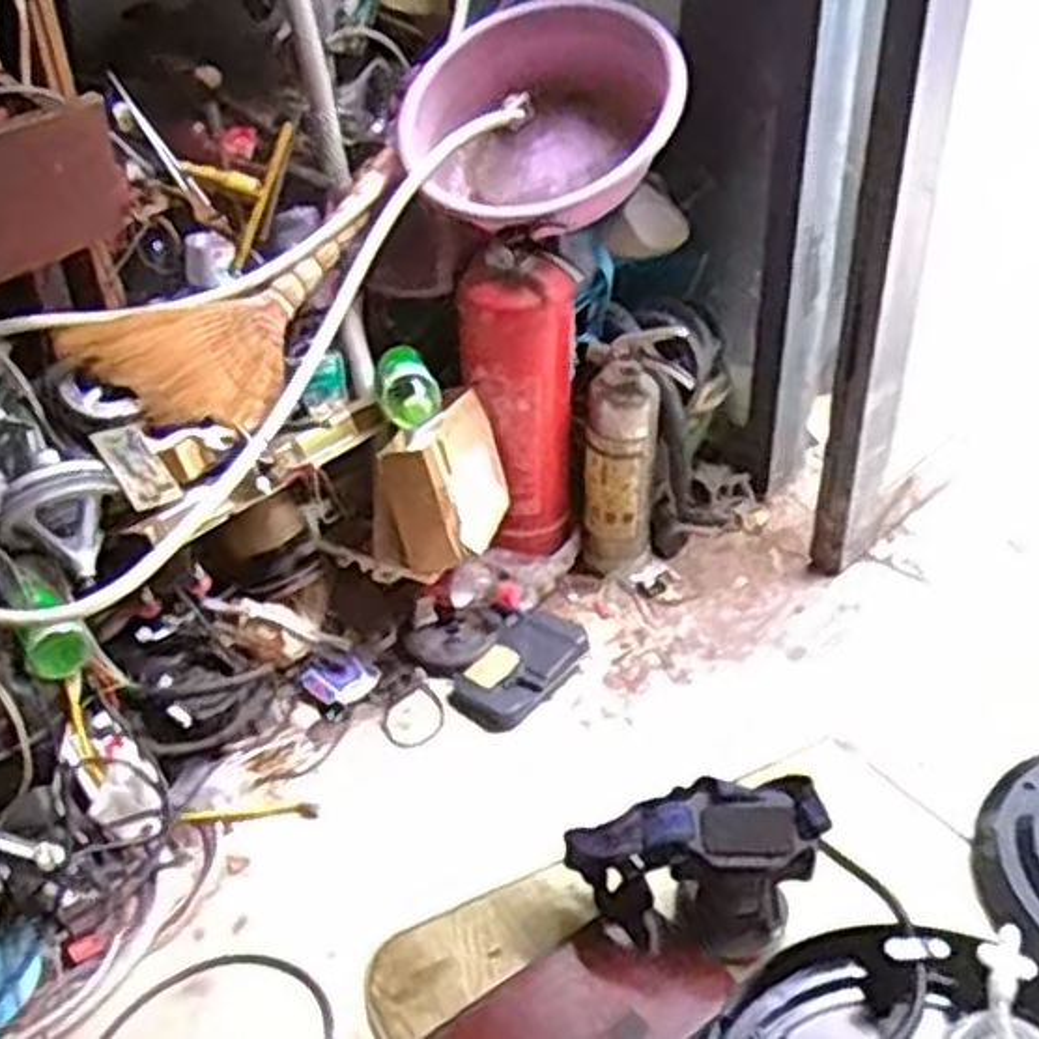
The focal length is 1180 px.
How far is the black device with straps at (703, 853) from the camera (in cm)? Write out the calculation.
Edge pixels: (564, 861), (816, 861)
Physical size ≈ 13.1 cm
Apparent size = 816 − 564 = 252 px
Depth = focal length × physical size ÷ apparent size = 1180 × 13.1 ÷ 252 = 61.3 cm
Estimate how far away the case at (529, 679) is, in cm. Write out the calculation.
Edge pixels: (564, 618), (476, 724)
Physical size ≈ 16.9 cm
Apparent size = √((564 − 476)² + (724 − 618)²) = 138 px
Depth = focal length × physical size ÷ apparent size = 1180 × 16.9 ÷ 138 = 144.5 cm
